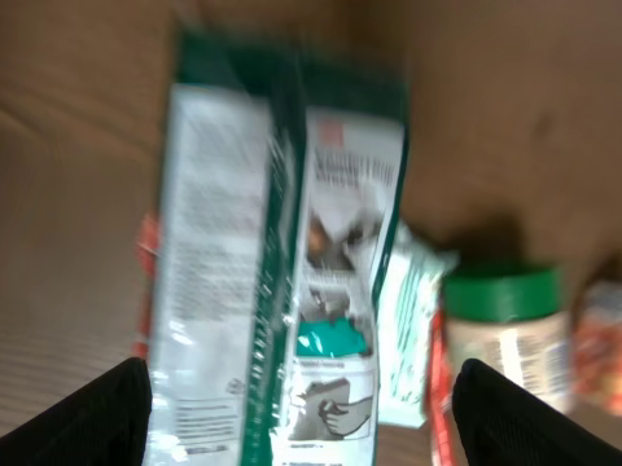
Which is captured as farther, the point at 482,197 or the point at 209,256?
the point at 482,197

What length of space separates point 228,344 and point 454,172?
185 mm

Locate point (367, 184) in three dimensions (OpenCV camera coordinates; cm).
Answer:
(3.1, -2.7, 23.9)

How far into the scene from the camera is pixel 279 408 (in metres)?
0.23

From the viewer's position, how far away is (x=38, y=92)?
24.5cm

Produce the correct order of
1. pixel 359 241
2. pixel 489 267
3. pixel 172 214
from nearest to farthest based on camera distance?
pixel 172 214, pixel 359 241, pixel 489 267

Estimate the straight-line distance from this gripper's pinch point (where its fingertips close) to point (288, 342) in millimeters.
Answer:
136

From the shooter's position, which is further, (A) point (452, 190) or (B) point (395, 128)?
(A) point (452, 190)

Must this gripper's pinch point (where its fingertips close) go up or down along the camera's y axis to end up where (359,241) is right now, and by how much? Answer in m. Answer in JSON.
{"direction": "up", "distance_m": 0.029}

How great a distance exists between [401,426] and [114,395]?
0.827ft

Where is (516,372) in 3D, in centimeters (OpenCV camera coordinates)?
(11.0, 7.5, 22.9)

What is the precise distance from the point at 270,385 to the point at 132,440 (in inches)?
5.56

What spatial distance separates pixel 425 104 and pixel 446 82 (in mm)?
21

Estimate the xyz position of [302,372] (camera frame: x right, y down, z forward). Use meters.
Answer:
(-0.005, 0.076, 0.230)

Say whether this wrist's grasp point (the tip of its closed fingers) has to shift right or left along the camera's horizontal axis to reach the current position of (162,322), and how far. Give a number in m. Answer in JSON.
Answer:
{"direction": "left", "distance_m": 0.072}

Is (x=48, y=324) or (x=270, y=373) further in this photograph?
(x=48, y=324)

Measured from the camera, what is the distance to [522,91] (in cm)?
29.2

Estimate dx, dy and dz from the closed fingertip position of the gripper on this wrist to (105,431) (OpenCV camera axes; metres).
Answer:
(-0.036, 0.004, -0.016)

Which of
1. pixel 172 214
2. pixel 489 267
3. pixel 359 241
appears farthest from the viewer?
pixel 489 267

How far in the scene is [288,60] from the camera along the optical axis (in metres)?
0.24

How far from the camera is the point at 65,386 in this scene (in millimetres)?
255

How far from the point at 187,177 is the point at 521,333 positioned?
19.7cm

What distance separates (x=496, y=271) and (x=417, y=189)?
72mm

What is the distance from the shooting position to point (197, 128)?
22.0 cm

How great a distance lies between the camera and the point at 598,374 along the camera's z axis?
0.27 m

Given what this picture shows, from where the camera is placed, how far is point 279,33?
0.27m

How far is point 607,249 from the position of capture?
1.009ft
